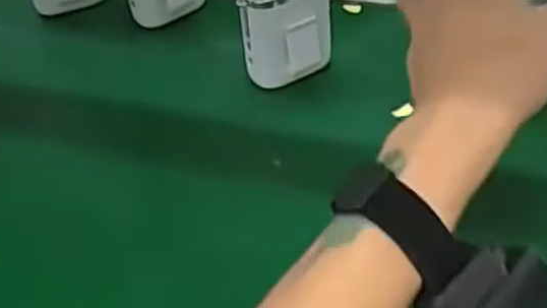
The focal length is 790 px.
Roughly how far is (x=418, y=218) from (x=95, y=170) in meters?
0.425

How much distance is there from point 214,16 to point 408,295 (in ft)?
1.452

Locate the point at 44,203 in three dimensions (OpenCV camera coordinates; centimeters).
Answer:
(-18.8, 4.1, 64.4)

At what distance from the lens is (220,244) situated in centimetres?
80.3

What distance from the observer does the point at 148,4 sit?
670mm

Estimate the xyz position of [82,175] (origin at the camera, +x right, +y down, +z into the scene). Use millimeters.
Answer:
(-165, 18, 678)

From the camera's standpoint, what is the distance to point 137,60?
69.2 centimetres

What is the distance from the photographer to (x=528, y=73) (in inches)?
13.93

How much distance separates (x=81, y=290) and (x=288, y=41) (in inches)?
10.90

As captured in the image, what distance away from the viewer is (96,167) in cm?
69.1

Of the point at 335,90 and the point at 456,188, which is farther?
the point at 335,90

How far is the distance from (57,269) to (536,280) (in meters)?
0.428

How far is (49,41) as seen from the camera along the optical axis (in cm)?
70.4

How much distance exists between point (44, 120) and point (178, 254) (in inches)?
7.76

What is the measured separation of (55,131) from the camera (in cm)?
66.0

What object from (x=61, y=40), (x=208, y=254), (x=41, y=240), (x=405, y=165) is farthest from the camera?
(x=208, y=254)

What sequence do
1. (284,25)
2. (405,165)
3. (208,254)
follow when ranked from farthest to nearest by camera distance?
(208,254) > (284,25) > (405,165)

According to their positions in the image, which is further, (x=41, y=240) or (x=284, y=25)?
(x=41, y=240)

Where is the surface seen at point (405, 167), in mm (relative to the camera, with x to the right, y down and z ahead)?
(54, 5, 327)

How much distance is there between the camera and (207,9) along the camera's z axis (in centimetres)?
71.1

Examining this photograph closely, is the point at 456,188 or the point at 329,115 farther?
the point at 329,115

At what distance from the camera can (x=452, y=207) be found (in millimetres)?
329

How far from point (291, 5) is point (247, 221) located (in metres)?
0.308
